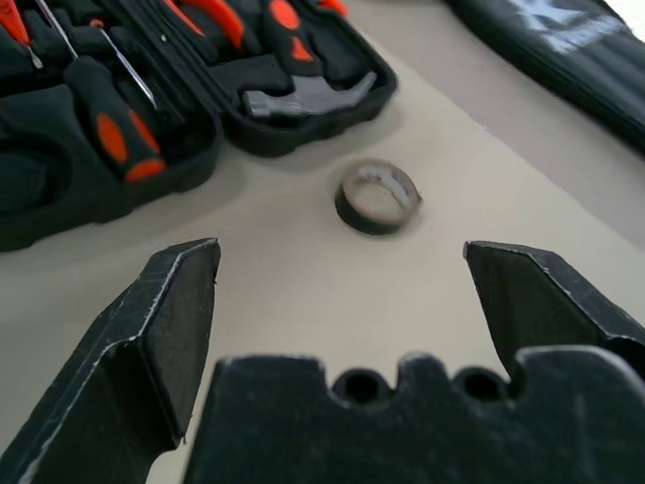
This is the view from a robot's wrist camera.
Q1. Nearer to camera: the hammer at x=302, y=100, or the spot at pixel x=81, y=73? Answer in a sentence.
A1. Looking at the hammer at x=302, y=100 and the spot at pixel x=81, y=73, the camera sits closer to the spot at pixel x=81, y=73.

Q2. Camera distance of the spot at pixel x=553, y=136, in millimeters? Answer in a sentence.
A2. The z-distance from the camera to the spot at pixel x=553, y=136 is 367 millimeters.

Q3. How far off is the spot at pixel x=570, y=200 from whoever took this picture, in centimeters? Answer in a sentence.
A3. The distance between the lens and the spot at pixel x=570, y=200 is 31.9 centimeters.

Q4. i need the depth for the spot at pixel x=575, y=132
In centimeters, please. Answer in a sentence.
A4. The spot at pixel x=575, y=132 lies at roughly 38.1 centimeters from the camera.

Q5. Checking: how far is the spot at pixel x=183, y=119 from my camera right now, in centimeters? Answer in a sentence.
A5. The distance from the camera to the spot at pixel x=183, y=119 is 23.3 centimeters.

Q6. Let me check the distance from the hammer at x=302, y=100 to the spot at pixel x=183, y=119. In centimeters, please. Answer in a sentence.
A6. The real-world distance between the hammer at x=302, y=100 and the spot at pixel x=183, y=119 is approximately 7.7 centimeters.

